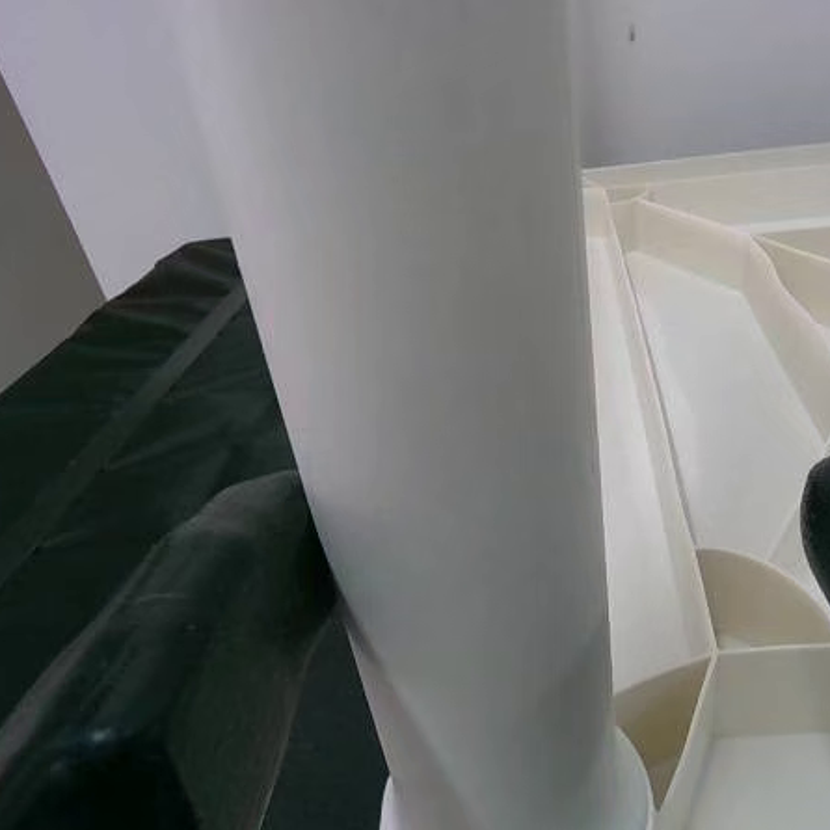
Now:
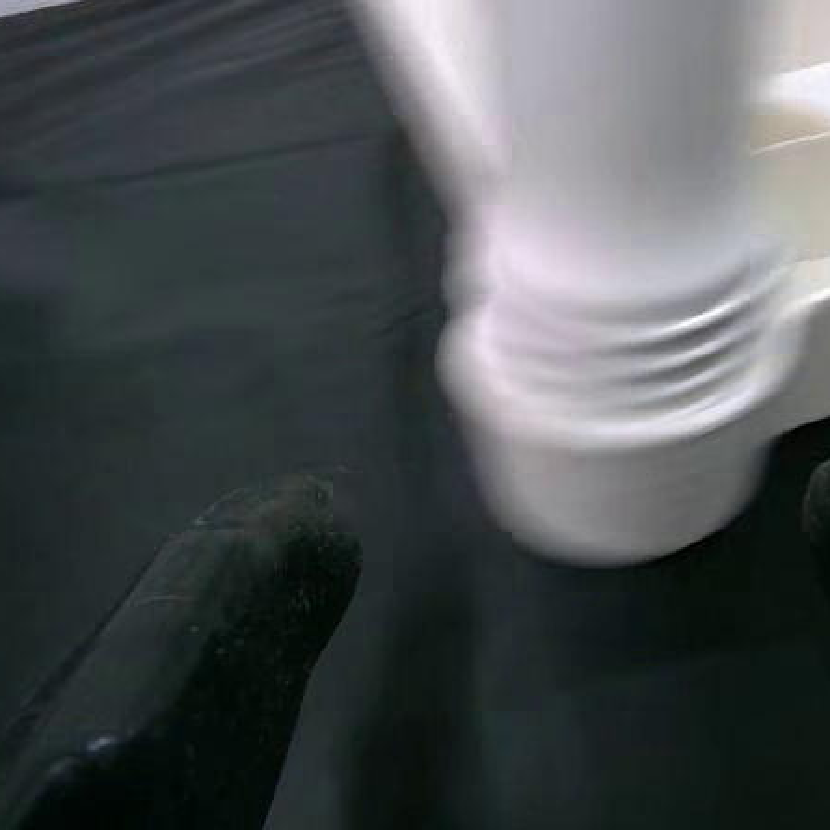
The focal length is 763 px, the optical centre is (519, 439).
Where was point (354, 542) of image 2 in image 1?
on the gripper
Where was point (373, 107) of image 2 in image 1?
hidden
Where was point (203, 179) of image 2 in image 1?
hidden
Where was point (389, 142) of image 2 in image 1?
hidden
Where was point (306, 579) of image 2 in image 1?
on the gripper
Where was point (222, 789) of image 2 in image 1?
on the gripper
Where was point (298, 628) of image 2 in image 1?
on the gripper
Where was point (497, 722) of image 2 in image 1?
out of view
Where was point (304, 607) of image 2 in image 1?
on the gripper
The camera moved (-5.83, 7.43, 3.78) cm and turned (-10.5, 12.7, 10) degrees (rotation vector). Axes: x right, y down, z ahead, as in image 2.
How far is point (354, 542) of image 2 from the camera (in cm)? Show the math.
Match in image 1: it moves with the camera, so can't triangulate
Estimated depth: about 10.3 cm
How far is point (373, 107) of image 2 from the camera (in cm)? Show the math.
Match in image 1: hidden, so can't triangulate
Estimated depth: about 33.0 cm
